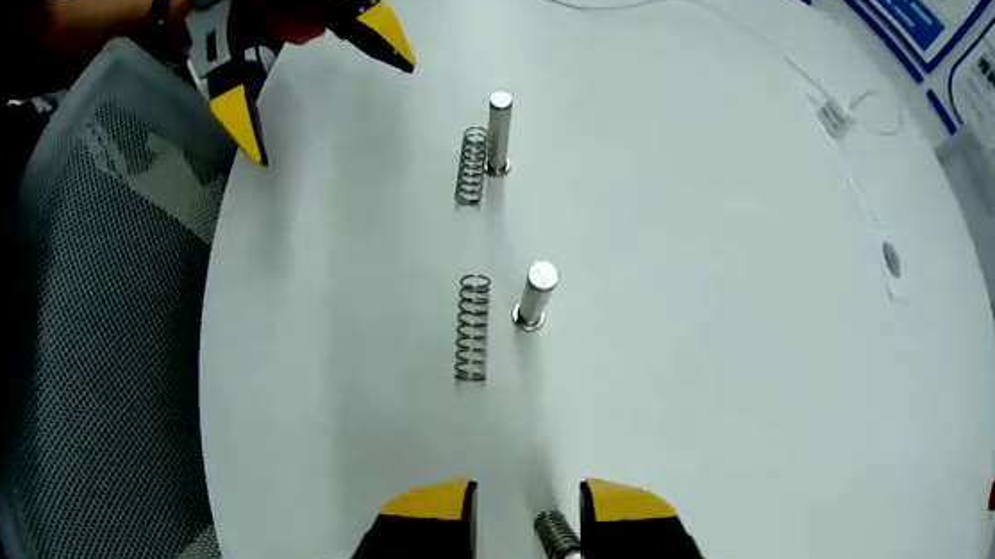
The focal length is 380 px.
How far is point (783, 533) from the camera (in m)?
0.169
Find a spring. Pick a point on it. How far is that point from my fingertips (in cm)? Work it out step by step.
Where the fingertips would meet: pixel (541, 479), depth: about 12.5 cm
Spring: pixel (470, 368), depth: about 18.3 cm
Ahead = object depth - fingertip depth = 18.3 - 12.5 = 5.8 cm
Right of the fingertips: about -3.3 cm
Down from the fingertips: about -3.1 cm
Total distance = sqrt(ahead^2 + right^2 + down^2) = sqrt(5.8^2 + (-3.3)^2 + (-3.1)^2) = 7.4 cm
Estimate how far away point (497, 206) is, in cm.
21.1
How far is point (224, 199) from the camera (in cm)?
19.7
